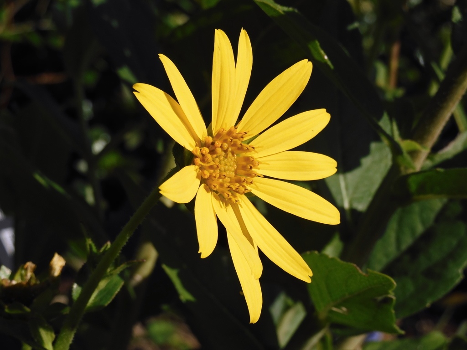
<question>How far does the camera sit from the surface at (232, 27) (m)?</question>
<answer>0.202</answer>
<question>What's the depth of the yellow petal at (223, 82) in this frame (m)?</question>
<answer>0.163</answer>
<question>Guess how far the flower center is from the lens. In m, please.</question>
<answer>0.180</answer>
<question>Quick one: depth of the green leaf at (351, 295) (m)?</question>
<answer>0.186</answer>
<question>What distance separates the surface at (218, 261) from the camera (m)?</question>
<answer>0.206</answer>
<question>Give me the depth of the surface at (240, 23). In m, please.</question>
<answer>0.201</answer>
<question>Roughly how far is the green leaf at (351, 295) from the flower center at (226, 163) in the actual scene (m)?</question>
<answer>0.049</answer>
